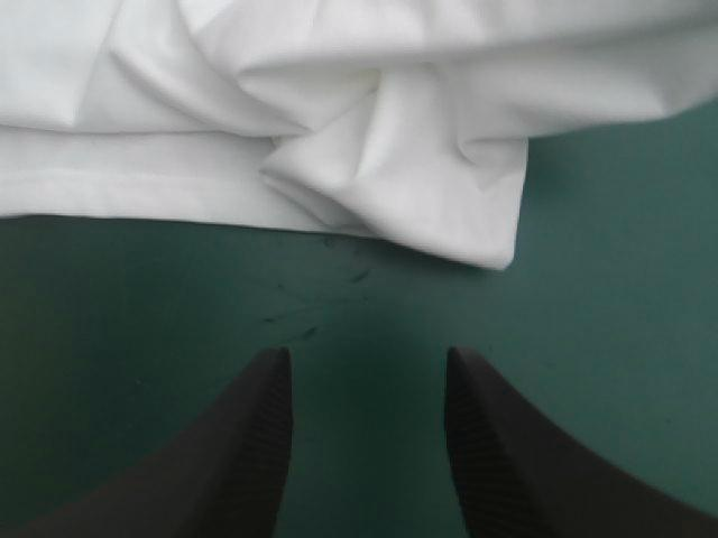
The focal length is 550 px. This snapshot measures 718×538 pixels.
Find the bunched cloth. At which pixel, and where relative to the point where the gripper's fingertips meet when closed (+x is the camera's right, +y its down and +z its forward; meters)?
(393, 168), offset (0.012, -0.061, 0.091)

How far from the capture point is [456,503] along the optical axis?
8.82 inches

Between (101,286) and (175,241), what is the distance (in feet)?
0.12

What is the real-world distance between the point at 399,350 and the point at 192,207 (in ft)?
0.36

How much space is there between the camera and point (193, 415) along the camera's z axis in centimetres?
23.0

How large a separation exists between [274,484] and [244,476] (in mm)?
25

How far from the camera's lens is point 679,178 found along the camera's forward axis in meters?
0.24

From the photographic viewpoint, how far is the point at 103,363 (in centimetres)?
23.5

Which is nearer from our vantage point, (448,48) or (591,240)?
(448,48)

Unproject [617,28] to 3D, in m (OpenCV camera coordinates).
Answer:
(0.074, -0.061, 0.160)

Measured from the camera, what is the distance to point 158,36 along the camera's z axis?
0.836 feet

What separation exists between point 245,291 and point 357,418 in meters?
0.07

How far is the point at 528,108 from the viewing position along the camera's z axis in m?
0.19

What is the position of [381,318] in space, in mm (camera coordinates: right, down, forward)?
(10, 33, 237)

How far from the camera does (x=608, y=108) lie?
18.0cm

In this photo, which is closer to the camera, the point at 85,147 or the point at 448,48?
the point at 448,48

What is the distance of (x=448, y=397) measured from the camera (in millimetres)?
116
